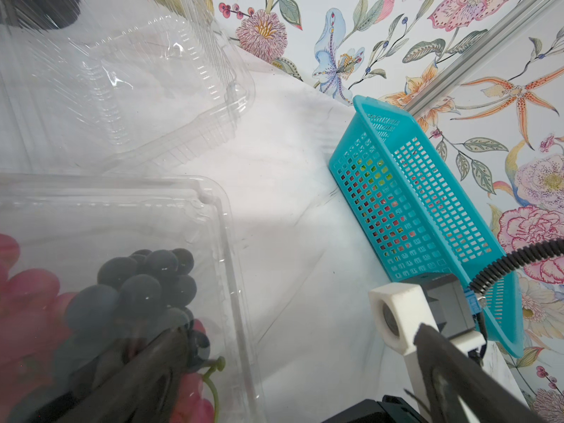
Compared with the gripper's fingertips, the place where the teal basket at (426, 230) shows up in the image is higher.
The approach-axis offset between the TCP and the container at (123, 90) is 19 centimeters.
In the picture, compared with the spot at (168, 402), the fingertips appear higher.
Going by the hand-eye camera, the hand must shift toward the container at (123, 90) up.
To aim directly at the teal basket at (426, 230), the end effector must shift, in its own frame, down.
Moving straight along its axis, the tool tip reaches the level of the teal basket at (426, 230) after 18 centimeters.
